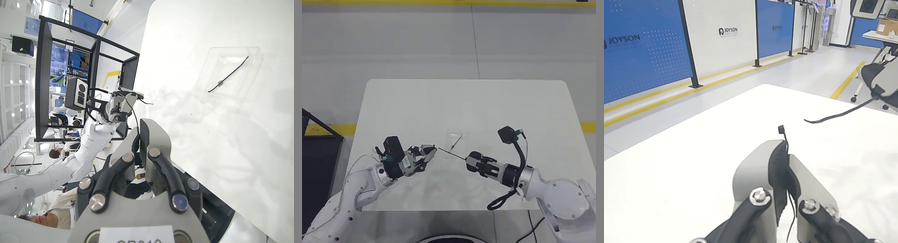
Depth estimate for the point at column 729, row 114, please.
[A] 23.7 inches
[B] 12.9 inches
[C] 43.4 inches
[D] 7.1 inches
A
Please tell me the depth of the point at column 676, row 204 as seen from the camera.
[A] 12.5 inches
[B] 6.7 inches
A
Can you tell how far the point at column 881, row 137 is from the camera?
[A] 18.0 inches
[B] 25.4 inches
A
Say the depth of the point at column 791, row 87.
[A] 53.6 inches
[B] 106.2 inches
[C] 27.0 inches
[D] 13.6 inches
B
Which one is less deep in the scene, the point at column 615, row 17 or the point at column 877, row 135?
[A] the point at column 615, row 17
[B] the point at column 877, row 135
B
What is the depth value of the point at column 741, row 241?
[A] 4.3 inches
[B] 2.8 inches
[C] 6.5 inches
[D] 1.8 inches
B
